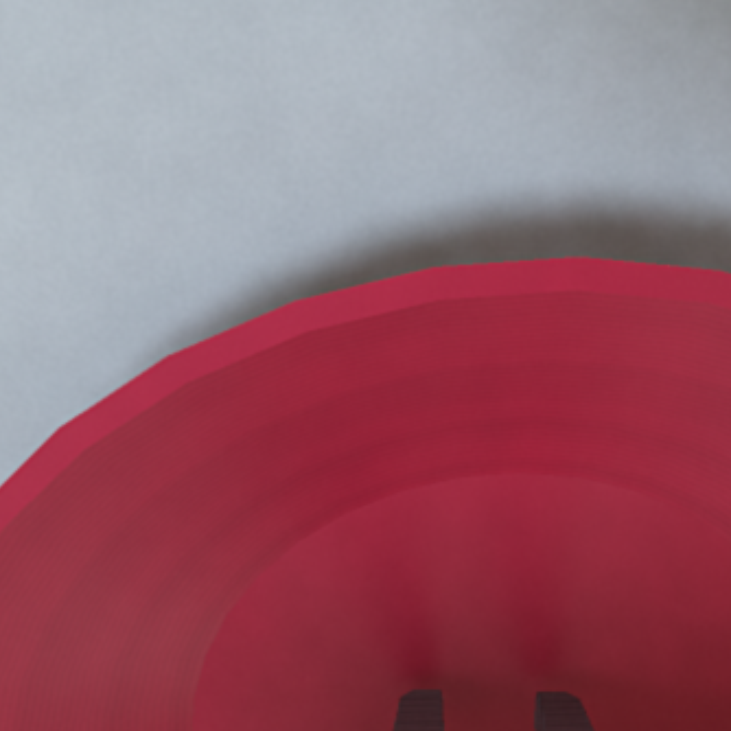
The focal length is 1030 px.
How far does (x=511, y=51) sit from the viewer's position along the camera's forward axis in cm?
10.3

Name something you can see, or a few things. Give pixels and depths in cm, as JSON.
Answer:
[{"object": "plate", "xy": [489, 557], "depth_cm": 12.2}]

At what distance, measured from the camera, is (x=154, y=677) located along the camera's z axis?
0.125m

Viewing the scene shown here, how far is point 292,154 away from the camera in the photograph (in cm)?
10.7

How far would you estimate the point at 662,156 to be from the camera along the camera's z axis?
0.351 ft

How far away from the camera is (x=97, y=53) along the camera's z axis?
10.3 centimetres

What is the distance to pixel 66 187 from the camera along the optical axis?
4.25 inches
